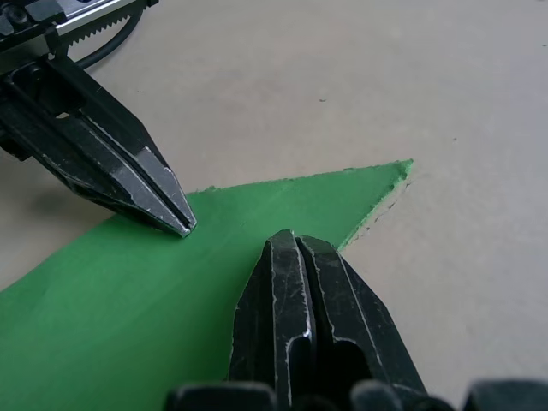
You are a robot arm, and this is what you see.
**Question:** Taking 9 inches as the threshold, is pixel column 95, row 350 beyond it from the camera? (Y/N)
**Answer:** N.

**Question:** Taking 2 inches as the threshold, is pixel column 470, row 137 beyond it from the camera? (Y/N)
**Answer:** Y.

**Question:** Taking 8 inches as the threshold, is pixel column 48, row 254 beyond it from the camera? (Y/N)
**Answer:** N.

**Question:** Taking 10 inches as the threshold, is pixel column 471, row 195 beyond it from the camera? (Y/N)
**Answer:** N.

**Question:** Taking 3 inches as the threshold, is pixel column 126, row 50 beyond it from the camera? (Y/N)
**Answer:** Y.

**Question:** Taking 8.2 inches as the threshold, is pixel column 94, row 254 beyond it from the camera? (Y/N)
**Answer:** N.

